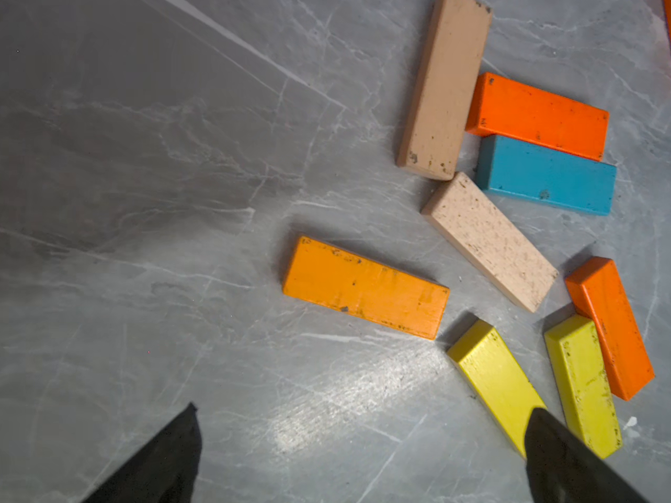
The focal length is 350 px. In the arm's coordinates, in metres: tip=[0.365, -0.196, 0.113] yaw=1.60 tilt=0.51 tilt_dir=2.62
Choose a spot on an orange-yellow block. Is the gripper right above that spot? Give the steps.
Orange-yellow block: at (337, 279)
Where the gripper would land: (317, 324)
Offset right in the picture ~ 0.008 m
Offset up in the picture ~ 0.024 m
Picture right, in the arm's axes = (cos(yaw), sin(yaw)) = (cos(1.60), sin(1.60)) = (-0.029, 1.000)
Picture up, in the arm's axes = (-sin(yaw), cos(yaw)) = (-1.000, -0.029)
Move = offset right * picture right + offset up * picture up = 0.008 * (-0.029, 1.000) + 0.024 * (-1.000, -0.029) = (-0.024, 0.007) m
Target = tip + move = (0.365, -0.196) + (-0.024, 0.007) = (0.341, -0.189) m
Distance to move = sqrt((-0.024)**2 + 0.007**2) = 0.025 m
Lined up (within 0.02 m)? 0.025 >= 0.02, so no
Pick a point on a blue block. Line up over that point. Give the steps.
Blue block: at (525, 171)
Where the gripper would land: (317, 324)
Offset right in the picture ~ 0.116 m
Offset up in the picture ~ 0.077 m
Picture right, in the arm's axes = (cos(yaw), sin(yaw)) = (cos(1.60), sin(1.60)) = (-0.029, 1.000)
Picture up, in the arm's axes = (-sin(yaw), cos(yaw)) = (-1.000, -0.029)
Move = offset right * picture right + offset up * picture up = 0.116 * (-0.029, 1.000) + 0.077 * (-1.000, -0.029) = (-0.080, 0.114) m
Target = tip + move = (0.365, -0.196) + (-0.080, 0.114) = (0.285, -0.082) m
Distance to move = sqrt((-0.080)**2 + 0.114**2) = 0.139 m
Lined up before moving (within 0.02 m)? 0.139 >= 0.02, so no
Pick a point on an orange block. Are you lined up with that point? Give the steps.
Orange block: at (594, 286)
Where the gripper would land: (317, 324)
Offset right in the picture ~ 0.171 m
Offset up in the picture ~ 0.012 m
Picture right, in the arm's axes = (cos(yaw), sin(yaw)) = (cos(1.60), sin(1.60)) = (-0.029, 1.000)
Picture up, in the arm's axes = (-sin(yaw), cos(yaw)) = (-1.000, -0.029)
Move = offset right * picture right + offset up * picture up = 0.171 * (-0.029, 1.000) + 0.012 * (-1.000, -0.029) = (-0.017, 0.171) m
Target = tip + move = (0.365, -0.196) + (-0.017, 0.171) = (0.348, -0.025) m
Distance to move = sqrt((-0.017)**2 + 0.171**2) = 0.172 m
Lined up (within 0.02 m)? 0.172 >= 0.02, so no
